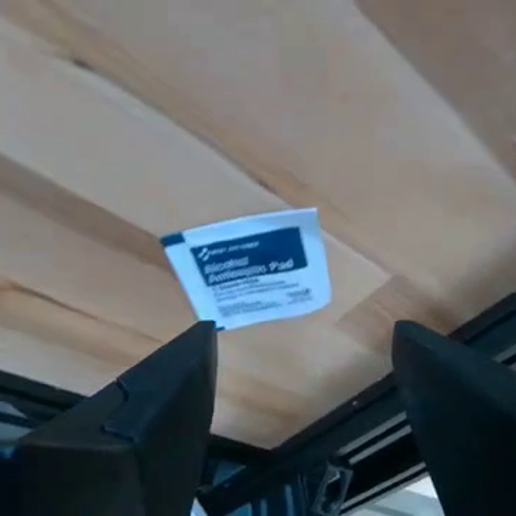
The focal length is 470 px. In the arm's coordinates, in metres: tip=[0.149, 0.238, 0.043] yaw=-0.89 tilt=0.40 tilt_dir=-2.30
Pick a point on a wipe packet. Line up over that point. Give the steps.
Wipe packet: pixel (248, 260)
Going straight down, the gripper lands at: (291, 204)
Error right in the picture ≈ -0.014 m
Error up in the picture ≈ -0.022 m
Picture right, in the arm's axes = (cos(yaw), sin(yaw)) = (cos(-0.89), sin(-0.89)) = (0.629, -0.777)
Picture up, in the arm's axes = (-sin(yaw), cos(yaw)) = (0.777, 0.629)
Move = error right * picture right + error up * picture up = -0.014 * (0.629, -0.777) + (-0.022) * (0.777, 0.629) = (-0.026, -0.003) m
Target = tip + move = (0.149, 0.238) + (-0.026, -0.003) = (0.123, 0.235) m
Length of the move = sqrt((-0.026)^2 + (-0.003)^2) = 0.026 m
Lined up to begin with (within 0.02 m)? 0.026 >= 0.02, so no
